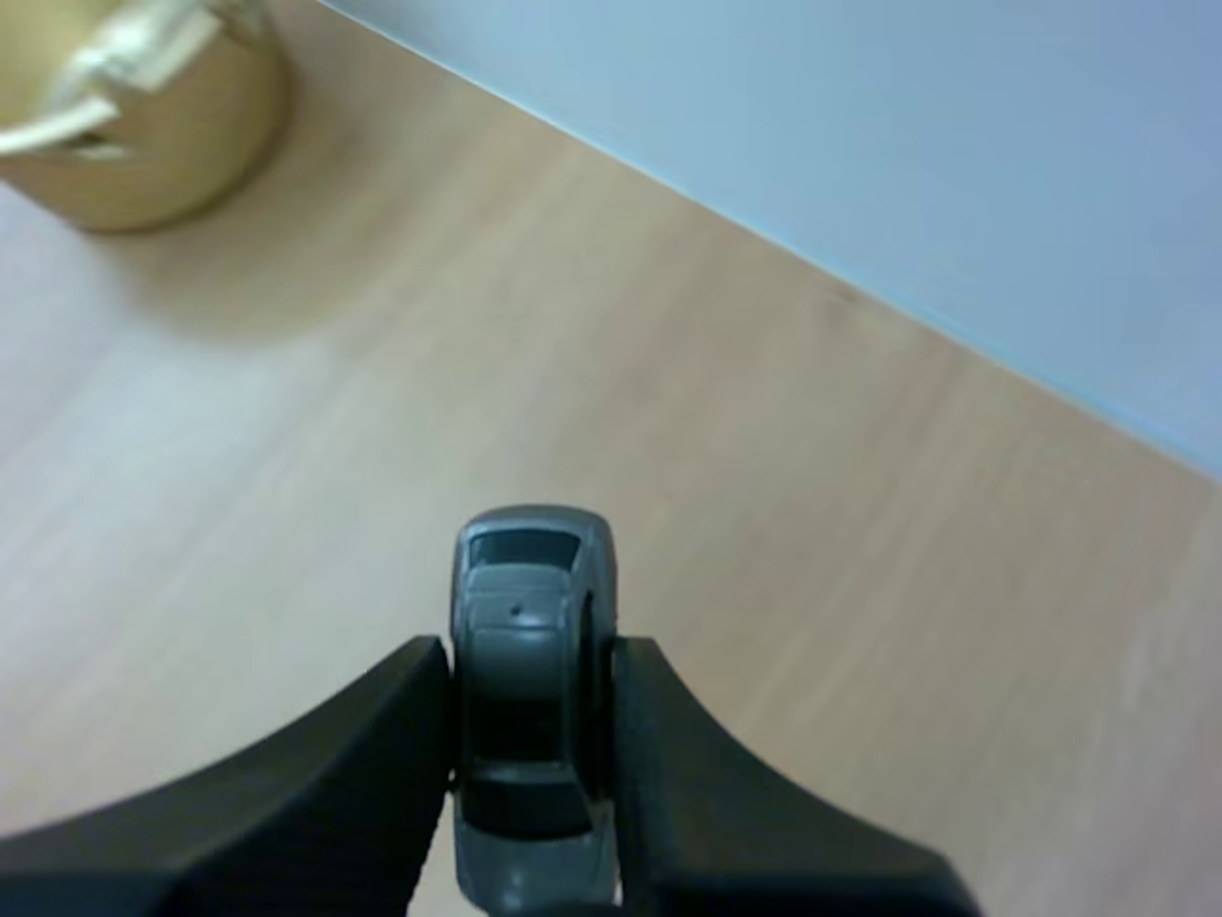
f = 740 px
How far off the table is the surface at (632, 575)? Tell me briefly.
Its height is 0.0 in.
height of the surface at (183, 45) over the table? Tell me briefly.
Its height is 2.9 in.
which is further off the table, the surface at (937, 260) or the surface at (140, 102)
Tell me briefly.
It's the surface at (140, 102).
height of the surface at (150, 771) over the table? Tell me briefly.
It's 0.0 in up.
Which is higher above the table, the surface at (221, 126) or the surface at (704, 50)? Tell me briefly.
It's the surface at (704, 50).
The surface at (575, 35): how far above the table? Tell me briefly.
It's 2.1 in up.
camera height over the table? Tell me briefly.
It's 9.4 in up.
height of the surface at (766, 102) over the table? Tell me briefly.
It's 2.4 in up.
